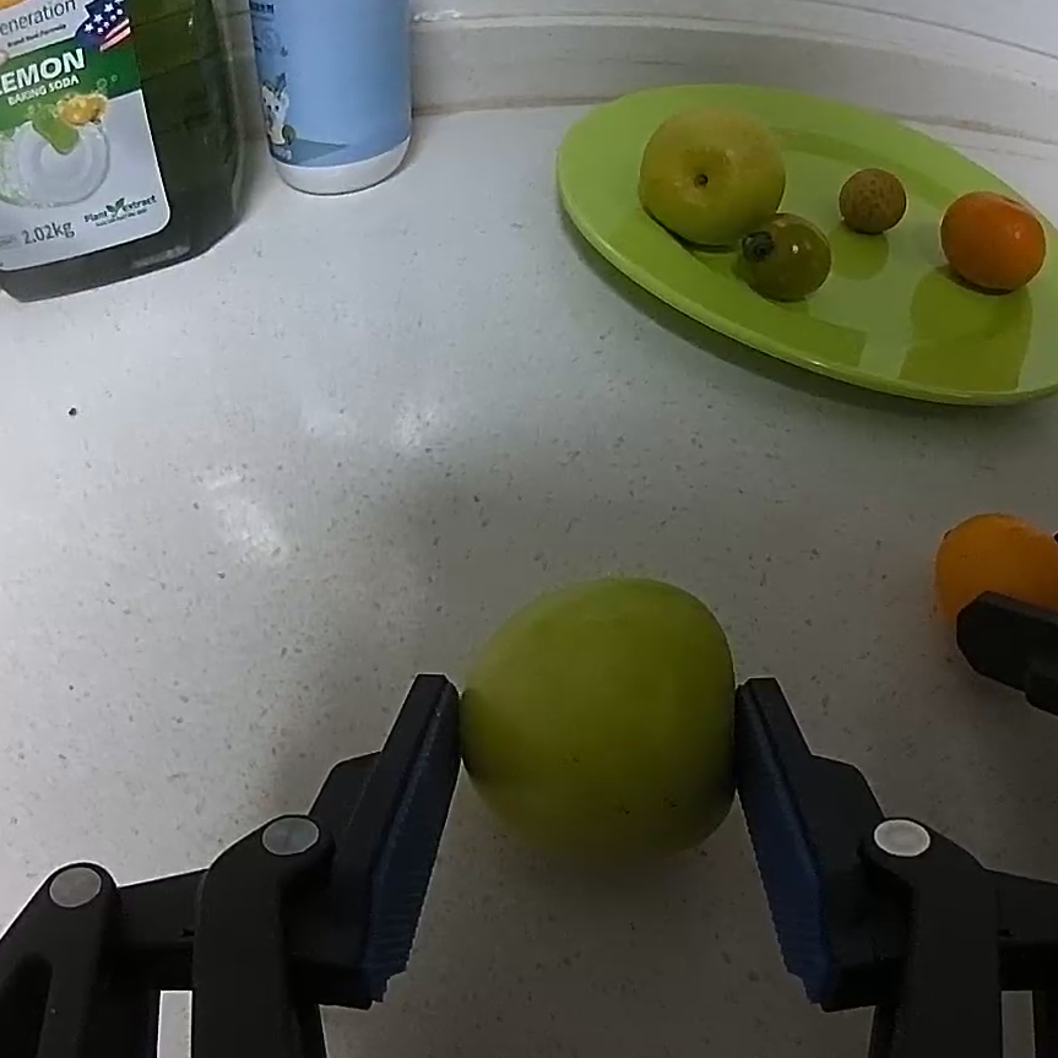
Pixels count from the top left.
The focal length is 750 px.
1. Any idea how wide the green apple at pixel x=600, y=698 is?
Approx. 4.1 cm.
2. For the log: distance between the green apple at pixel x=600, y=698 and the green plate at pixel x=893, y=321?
Approx. 19.2 cm.
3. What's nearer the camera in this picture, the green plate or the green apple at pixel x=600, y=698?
The green apple.
